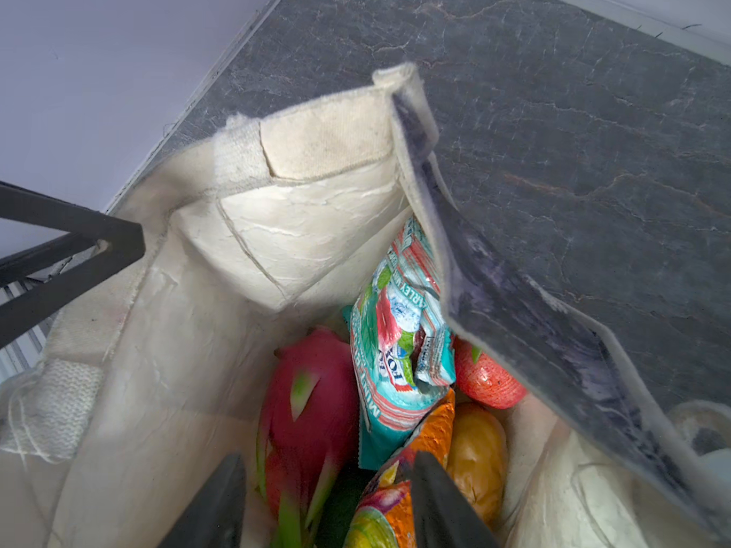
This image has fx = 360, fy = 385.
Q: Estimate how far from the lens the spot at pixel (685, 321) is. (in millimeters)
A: About 335 millimeters.
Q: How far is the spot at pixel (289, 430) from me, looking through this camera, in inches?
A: About 10.2 inches.
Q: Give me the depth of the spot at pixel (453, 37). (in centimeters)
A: Estimated at 44.1 centimeters.
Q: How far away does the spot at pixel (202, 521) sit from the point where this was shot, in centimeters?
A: Approximately 6.6 centimeters.
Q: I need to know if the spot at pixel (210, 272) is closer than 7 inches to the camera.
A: no
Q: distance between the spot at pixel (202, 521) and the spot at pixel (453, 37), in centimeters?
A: 50.5 centimeters
